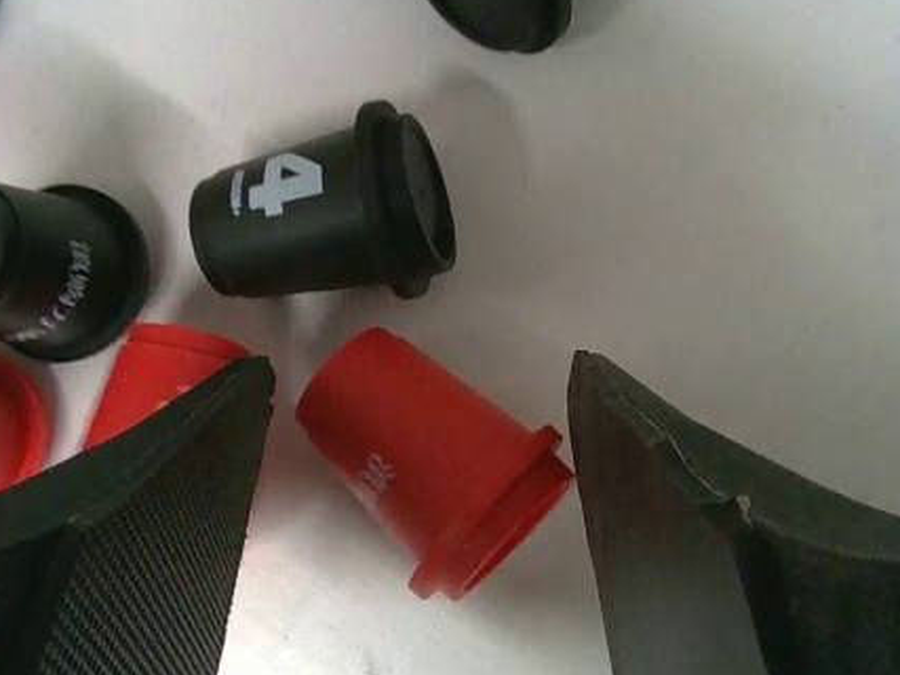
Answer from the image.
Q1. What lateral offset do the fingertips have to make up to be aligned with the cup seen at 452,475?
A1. 0.011 meters to the right

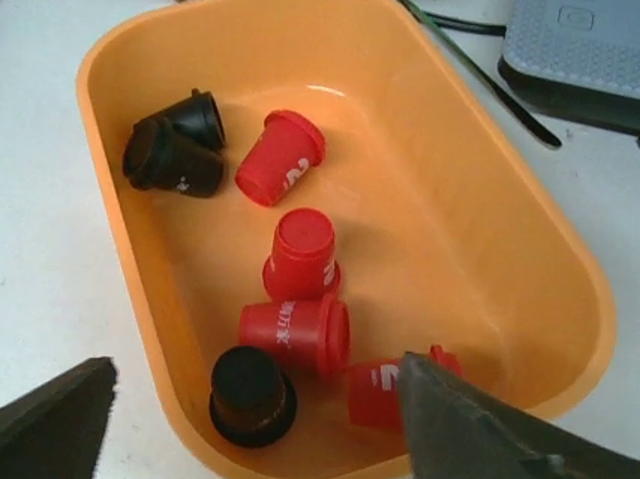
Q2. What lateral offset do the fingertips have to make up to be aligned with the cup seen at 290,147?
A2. 0.022 meters to the right

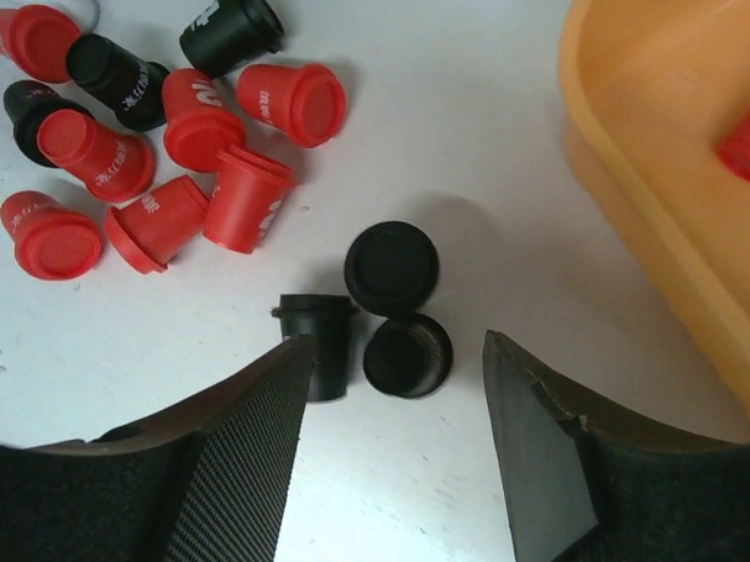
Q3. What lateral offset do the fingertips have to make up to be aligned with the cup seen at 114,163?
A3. 0.128 meters to the left

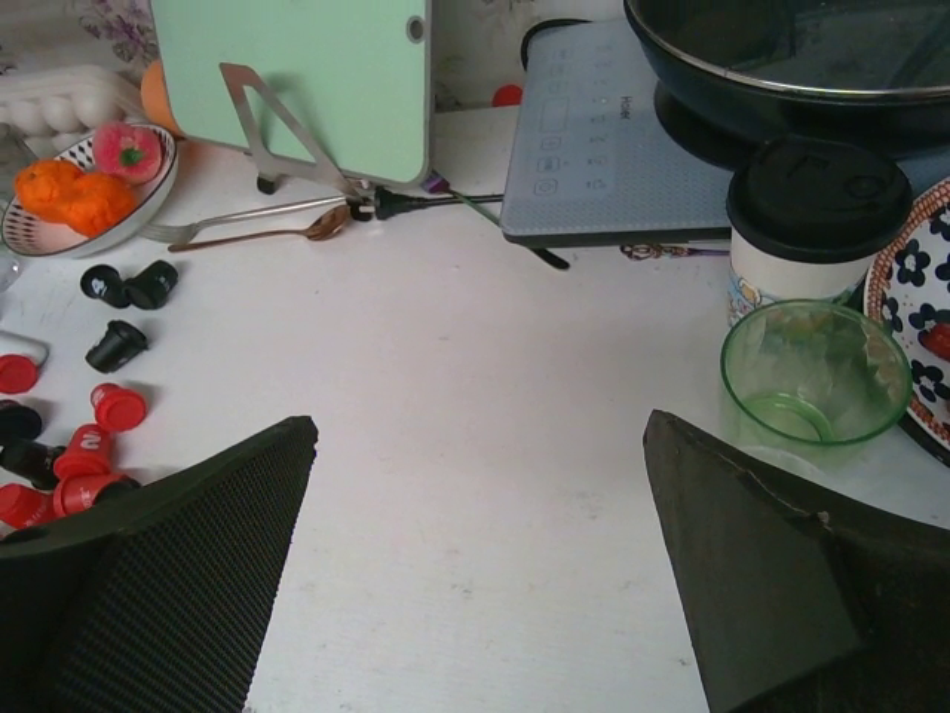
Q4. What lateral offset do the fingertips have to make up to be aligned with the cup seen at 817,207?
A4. 0.176 meters to the right

